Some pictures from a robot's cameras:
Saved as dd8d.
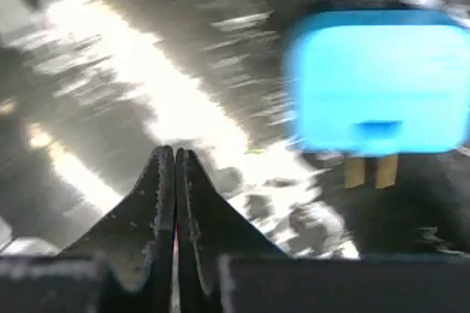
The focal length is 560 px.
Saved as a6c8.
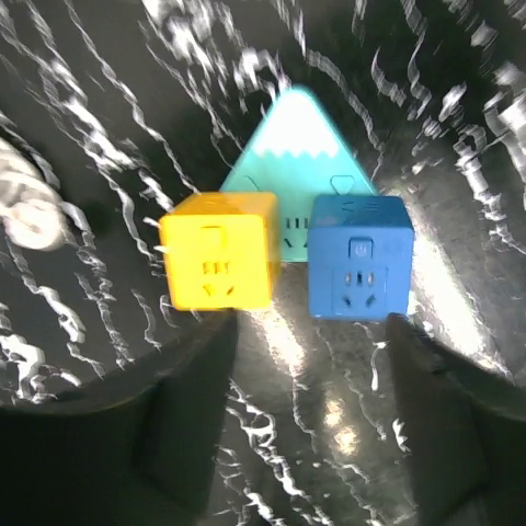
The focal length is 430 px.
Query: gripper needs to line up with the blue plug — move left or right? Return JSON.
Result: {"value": "right"}
